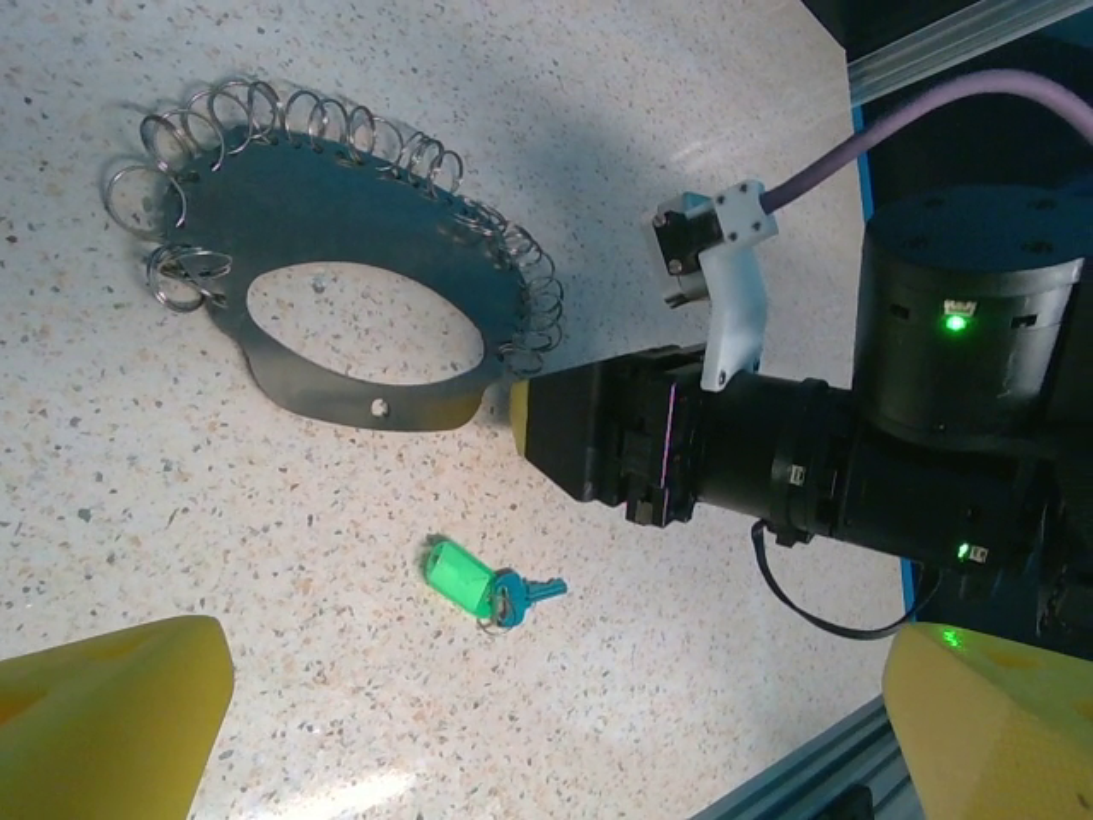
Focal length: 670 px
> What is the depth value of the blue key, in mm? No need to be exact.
314
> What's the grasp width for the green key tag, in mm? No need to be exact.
21
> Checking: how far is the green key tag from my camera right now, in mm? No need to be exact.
289
